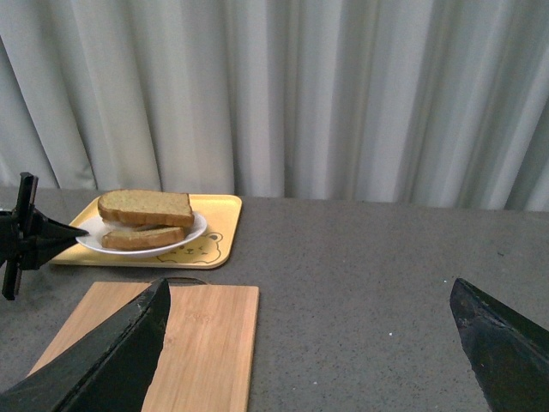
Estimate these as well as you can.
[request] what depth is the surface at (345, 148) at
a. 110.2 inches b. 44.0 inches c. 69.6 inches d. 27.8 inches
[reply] d. 27.8 inches
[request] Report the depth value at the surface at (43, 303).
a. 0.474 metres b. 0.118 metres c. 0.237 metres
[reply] a. 0.474 metres
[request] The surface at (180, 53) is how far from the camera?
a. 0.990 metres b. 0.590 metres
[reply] b. 0.590 metres
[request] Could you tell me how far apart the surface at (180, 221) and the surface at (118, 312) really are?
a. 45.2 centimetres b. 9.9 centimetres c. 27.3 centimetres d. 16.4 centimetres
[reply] a. 45.2 centimetres
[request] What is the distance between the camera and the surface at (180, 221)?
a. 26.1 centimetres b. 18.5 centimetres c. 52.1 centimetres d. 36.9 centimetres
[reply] c. 52.1 centimetres
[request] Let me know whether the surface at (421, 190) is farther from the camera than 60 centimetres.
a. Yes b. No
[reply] a. Yes
